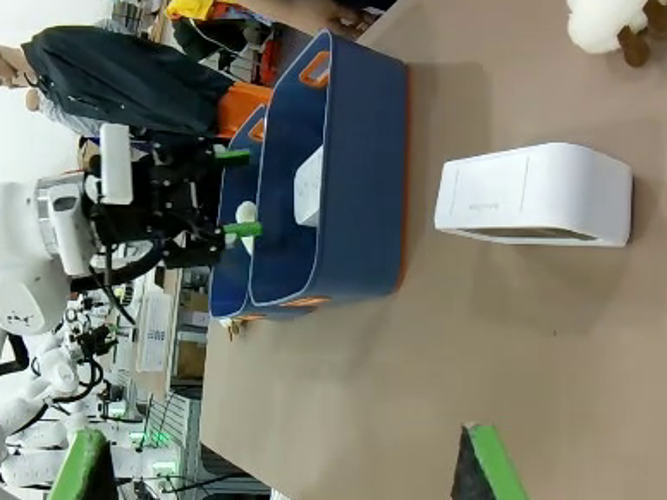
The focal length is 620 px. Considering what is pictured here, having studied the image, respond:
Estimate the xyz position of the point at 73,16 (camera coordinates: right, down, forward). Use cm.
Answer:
(-213.9, -199.6, 465.3)

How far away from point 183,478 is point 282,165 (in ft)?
5.541

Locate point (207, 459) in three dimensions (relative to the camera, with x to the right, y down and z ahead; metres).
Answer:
(-0.457, 0.775, 2.170)

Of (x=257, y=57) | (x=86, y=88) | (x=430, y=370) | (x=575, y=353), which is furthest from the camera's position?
(x=257, y=57)

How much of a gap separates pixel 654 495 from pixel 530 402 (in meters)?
0.127

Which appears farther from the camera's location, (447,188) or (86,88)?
(86,88)

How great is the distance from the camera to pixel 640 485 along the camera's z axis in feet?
1.031

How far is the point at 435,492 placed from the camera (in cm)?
49.5

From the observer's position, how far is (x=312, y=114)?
31.05 inches

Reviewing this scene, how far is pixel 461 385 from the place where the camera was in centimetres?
49.5

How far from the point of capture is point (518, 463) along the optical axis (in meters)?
0.414

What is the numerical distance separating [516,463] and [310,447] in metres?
0.381

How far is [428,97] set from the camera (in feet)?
2.002

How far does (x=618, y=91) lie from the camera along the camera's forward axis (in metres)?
0.379

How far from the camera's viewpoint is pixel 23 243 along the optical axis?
570mm

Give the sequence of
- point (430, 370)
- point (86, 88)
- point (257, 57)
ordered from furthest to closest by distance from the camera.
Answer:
point (257, 57) > point (86, 88) > point (430, 370)

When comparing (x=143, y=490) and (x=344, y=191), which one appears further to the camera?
(x=143, y=490)

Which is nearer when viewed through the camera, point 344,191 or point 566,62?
point 566,62

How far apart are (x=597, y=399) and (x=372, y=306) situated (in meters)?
0.324

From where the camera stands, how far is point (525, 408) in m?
0.421

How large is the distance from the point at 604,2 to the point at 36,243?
1.767 feet

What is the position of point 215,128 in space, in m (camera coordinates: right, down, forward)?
(-0.456, -0.482, 2.382)

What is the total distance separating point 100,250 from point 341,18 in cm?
51.3
